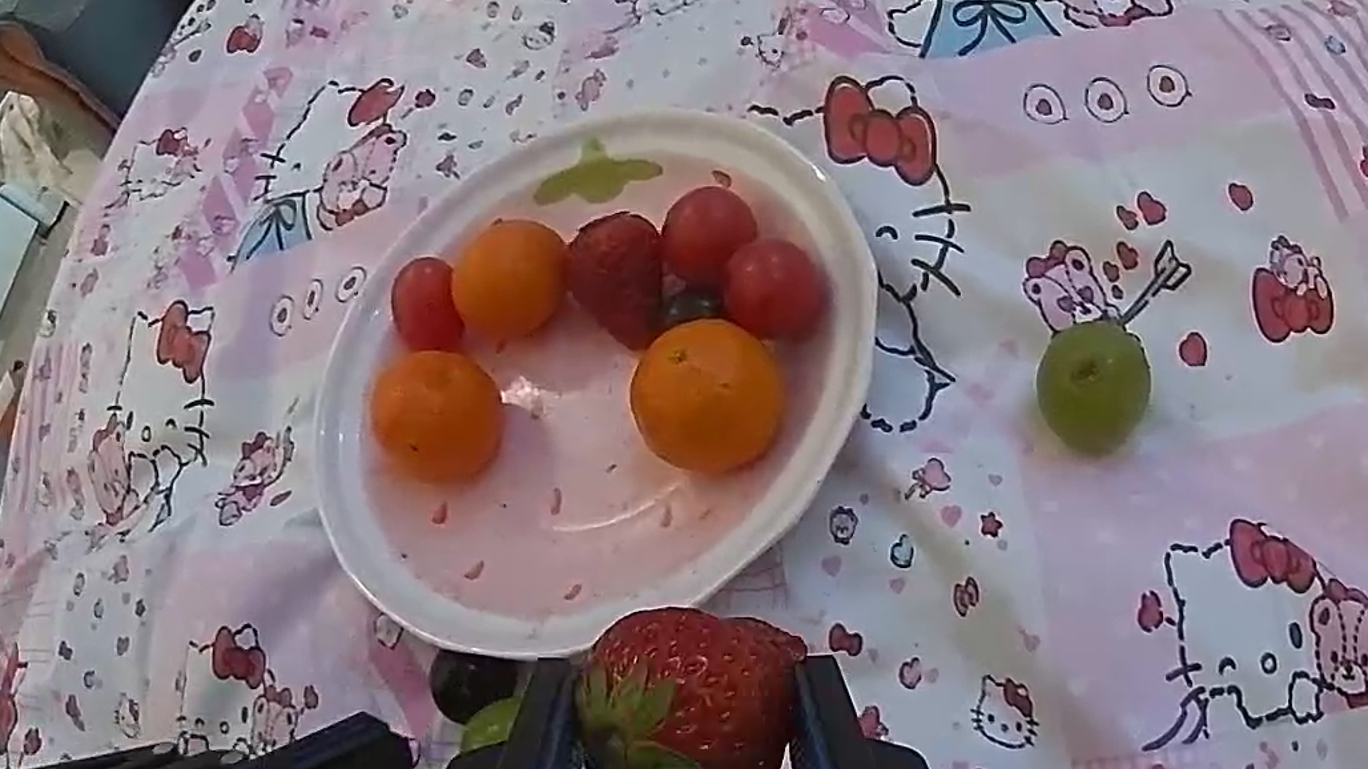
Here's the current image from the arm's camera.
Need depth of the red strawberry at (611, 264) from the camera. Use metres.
0.258 m or so.

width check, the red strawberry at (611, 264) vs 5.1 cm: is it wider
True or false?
false

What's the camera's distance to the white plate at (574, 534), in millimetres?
I'd estimate 255 mm.

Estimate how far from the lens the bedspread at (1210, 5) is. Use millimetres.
213 mm.

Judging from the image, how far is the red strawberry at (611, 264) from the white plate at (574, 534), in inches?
Just about 3.4 in.

